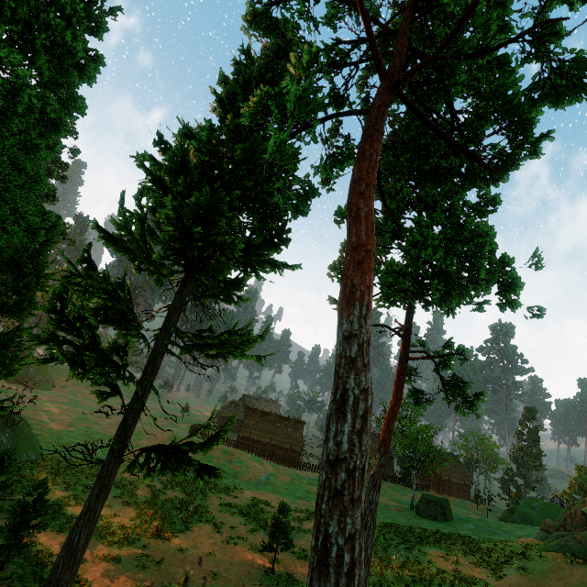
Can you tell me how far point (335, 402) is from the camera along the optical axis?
20.2 feet

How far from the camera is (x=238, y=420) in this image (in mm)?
67125

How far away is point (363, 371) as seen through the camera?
631 cm

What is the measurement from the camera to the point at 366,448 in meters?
5.77

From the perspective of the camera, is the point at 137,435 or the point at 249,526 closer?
the point at 249,526

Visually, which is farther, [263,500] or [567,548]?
[263,500]

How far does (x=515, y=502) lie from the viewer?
5872 centimetres

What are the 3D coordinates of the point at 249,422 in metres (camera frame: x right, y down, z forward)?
(-8.65, 25.58, 58.25)

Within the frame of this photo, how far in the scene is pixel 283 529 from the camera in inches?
717

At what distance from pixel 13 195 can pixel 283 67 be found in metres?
14.6

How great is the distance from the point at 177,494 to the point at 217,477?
21334 mm

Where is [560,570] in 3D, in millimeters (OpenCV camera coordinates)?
(16667, 17296, 18297)

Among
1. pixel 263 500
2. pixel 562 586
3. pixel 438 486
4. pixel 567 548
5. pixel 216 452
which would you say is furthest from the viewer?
pixel 438 486

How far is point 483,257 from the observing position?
13281mm

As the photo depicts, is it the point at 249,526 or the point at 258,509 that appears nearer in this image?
the point at 249,526

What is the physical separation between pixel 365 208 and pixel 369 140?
2896 millimetres

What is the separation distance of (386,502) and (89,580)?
124 feet

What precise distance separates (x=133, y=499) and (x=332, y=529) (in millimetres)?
26039

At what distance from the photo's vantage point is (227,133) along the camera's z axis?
16156 millimetres

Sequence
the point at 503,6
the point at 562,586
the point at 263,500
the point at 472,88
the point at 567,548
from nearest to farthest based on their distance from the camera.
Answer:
the point at 503,6, the point at 472,88, the point at 562,586, the point at 567,548, the point at 263,500

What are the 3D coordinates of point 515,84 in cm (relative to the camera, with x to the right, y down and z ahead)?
(999, -937, 1318)

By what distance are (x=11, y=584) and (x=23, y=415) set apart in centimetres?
3334

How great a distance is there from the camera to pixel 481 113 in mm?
13672
